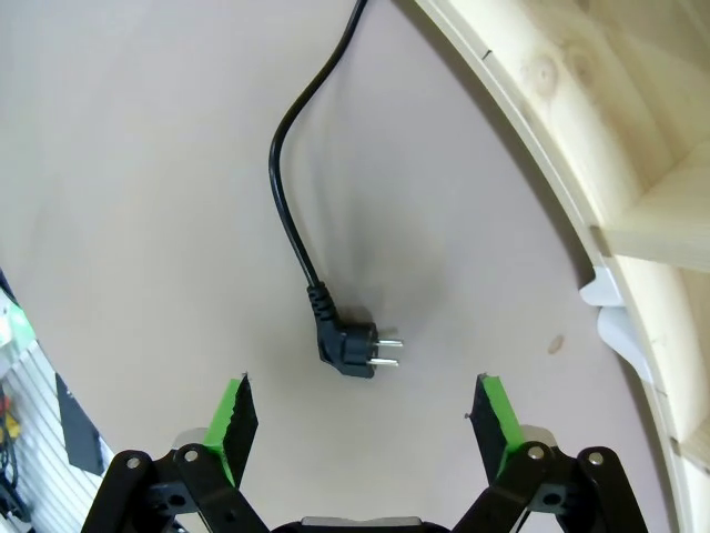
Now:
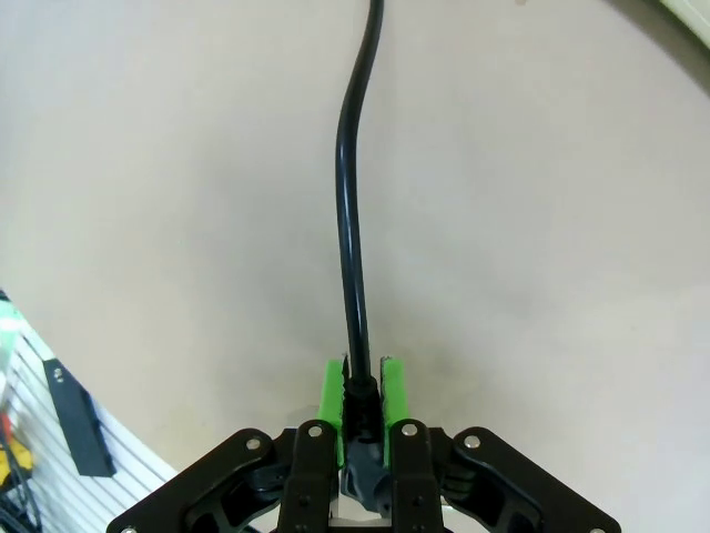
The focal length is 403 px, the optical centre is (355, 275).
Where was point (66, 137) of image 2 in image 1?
[150, 303]
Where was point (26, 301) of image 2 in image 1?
[90, 403]
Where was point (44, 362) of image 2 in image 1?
[56, 376]
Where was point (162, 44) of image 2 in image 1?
[261, 274]
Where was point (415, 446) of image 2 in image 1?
on the gripper
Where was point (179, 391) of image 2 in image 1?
hidden
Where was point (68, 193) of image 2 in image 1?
[149, 354]
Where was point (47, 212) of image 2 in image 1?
[124, 355]
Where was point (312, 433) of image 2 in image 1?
on the gripper
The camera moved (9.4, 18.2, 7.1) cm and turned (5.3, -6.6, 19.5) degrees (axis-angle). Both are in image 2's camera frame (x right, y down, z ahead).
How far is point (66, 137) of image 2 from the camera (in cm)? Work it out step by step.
In image 1: (150, 303)
Lens distortion: too large to triangulate
Depth ≈ 20.9 cm
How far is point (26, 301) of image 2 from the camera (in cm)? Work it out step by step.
In image 1: (90, 403)
Lens distortion: too large to triangulate
Depth ≈ 21.8 cm
